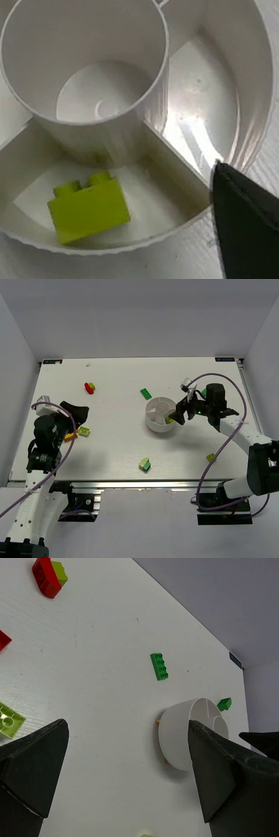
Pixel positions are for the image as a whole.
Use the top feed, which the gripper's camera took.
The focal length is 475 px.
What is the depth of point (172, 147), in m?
0.181
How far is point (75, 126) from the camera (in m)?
0.167
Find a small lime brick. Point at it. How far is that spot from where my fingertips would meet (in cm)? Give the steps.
Where the fingertips would meet: pixel (96, 174), depth ≈ 14.9 cm
Small lime brick: pixel (90, 207), depth ≈ 20.7 cm
Ahead = object depth - fingertip depth = 20.7 - 14.9 = 5.8 cm
Right of the fingertips ≈ -0.5 cm
Down from the fingertips ≈ 2.1 cm
Distance = √(ahead² + right² + down²) = √(5.8² + (-0.5)² + 2.1²) = 6.2 cm
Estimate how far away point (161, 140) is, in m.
0.183
